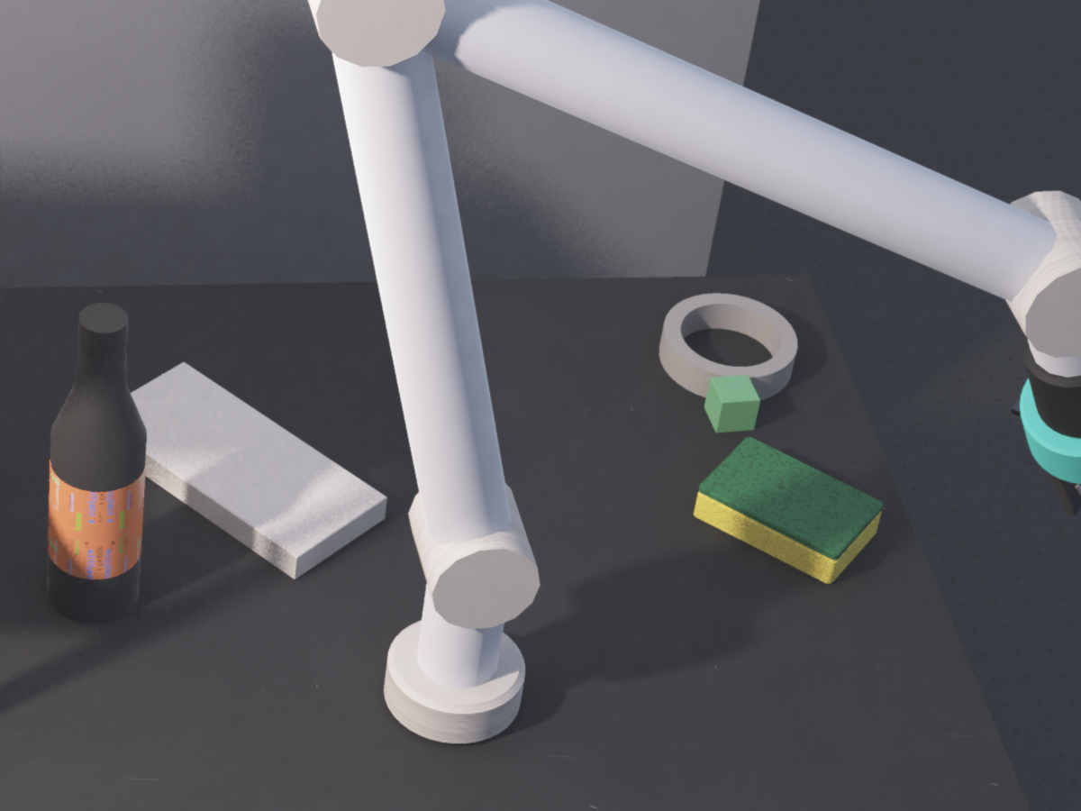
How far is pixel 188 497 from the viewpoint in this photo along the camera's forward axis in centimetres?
203.6

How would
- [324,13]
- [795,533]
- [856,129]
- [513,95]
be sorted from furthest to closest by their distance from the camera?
[856,129]
[513,95]
[795,533]
[324,13]

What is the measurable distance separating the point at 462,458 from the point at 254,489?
0.310 meters

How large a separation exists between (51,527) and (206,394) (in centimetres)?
22.5

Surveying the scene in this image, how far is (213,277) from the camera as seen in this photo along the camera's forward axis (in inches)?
101.00

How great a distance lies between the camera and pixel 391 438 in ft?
6.964

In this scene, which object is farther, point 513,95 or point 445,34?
point 513,95

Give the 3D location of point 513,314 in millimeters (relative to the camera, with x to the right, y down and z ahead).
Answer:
(-21, -69, 2251)

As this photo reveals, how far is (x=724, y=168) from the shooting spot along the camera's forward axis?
5.369 ft

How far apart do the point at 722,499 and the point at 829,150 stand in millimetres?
472

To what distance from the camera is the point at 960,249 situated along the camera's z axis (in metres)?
1.692

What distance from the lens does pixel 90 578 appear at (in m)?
1.916

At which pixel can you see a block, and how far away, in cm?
[731,404], 215.7 cm

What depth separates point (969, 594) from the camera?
2986 mm

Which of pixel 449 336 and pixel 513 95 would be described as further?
pixel 513 95

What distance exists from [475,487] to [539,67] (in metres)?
0.307

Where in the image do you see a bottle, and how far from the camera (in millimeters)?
(96, 479), 1862 millimeters

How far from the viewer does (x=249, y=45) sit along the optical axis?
2.419 metres

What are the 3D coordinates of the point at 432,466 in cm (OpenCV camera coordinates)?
(-6.4, 3.6, 176.7)
